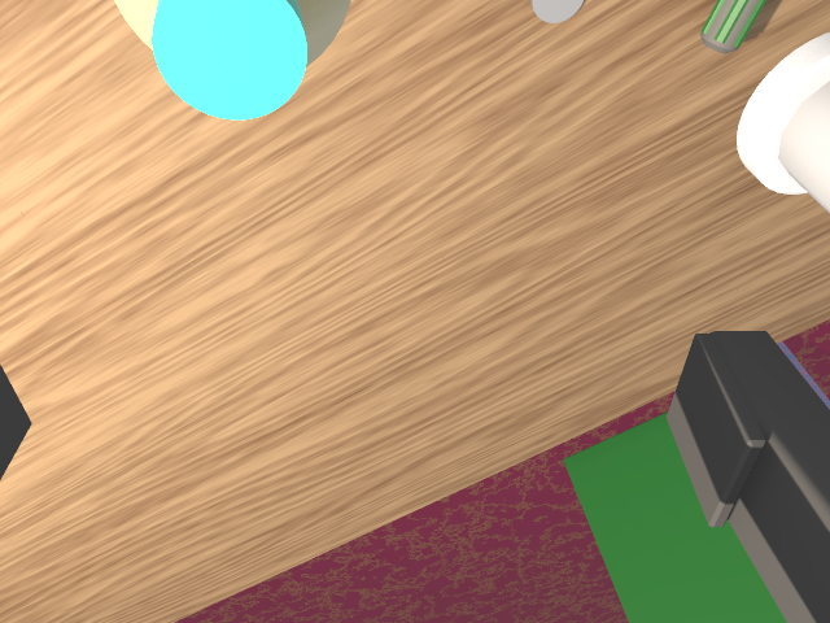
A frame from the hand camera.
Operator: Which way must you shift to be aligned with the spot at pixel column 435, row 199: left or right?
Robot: right
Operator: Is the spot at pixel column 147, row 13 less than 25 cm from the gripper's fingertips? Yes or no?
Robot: yes
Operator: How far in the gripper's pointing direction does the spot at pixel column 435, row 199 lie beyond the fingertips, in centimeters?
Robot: 25.0 cm
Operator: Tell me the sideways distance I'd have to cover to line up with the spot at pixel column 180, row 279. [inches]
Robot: left: 4.6 in
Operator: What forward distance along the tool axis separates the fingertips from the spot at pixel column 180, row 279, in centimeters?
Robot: 22.7 cm
